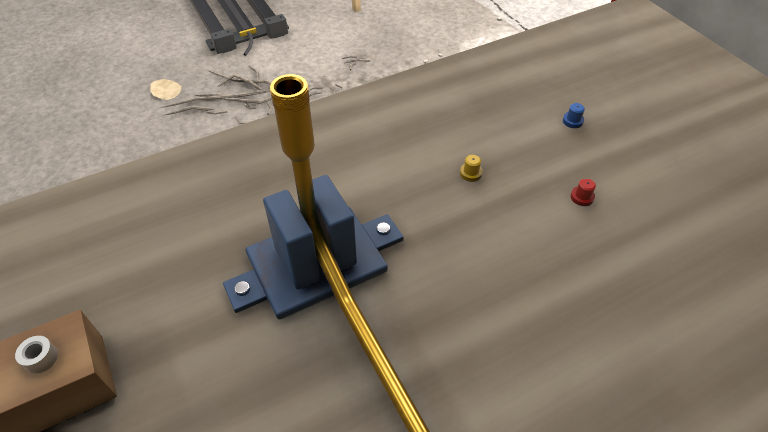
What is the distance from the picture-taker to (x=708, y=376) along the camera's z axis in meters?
0.338

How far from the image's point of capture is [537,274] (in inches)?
15.11

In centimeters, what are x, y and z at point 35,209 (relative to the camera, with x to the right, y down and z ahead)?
(-25.7, -0.5, 41.8)

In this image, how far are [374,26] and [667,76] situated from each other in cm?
166.1

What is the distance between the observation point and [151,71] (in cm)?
188.5

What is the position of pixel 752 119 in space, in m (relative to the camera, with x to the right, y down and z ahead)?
(0.314, -0.082, 0.483)

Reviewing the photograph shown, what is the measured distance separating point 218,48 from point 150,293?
1.722m

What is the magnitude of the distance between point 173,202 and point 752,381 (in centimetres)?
40.0

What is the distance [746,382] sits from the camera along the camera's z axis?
336 mm

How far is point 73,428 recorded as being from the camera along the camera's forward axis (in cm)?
31.8

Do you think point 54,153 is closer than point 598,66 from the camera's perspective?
No

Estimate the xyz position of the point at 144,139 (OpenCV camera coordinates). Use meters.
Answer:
(-0.708, -0.226, 1.680)

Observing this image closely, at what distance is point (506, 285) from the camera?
378mm

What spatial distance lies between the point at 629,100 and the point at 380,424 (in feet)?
1.170

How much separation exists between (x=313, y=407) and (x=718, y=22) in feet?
4.745

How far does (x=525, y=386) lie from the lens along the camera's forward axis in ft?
1.097

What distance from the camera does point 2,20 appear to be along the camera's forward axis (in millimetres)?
2074

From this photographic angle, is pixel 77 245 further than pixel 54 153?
No

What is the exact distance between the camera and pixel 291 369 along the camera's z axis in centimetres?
34.0

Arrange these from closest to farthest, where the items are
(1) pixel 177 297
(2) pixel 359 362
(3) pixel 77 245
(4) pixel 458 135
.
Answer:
(2) pixel 359 362, (1) pixel 177 297, (3) pixel 77 245, (4) pixel 458 135

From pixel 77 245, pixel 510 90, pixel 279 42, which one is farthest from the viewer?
pixel 279 42

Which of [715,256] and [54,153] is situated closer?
[715,256]

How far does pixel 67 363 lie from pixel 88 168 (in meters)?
1.474
